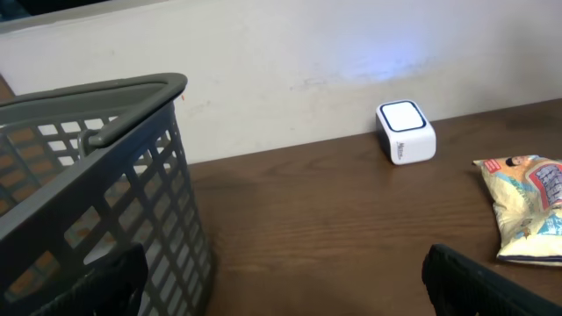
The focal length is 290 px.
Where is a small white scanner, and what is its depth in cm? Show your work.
Pixel: (405, 130)
Opposite edges: (379, 137), (431, 126)
Apparent span = sqrt((431 - 379)^2 + (137 - 126)^2) = 53 px
True span: about 9.7 cm
Distance = focal length * true span / apparent span = 290 * 9.7 / 53 = 53.1 cm
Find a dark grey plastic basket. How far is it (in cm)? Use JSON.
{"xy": [97, 191], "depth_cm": 17.9}
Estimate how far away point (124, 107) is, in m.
0.324
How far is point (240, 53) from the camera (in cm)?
58.4
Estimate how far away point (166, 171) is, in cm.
26.8
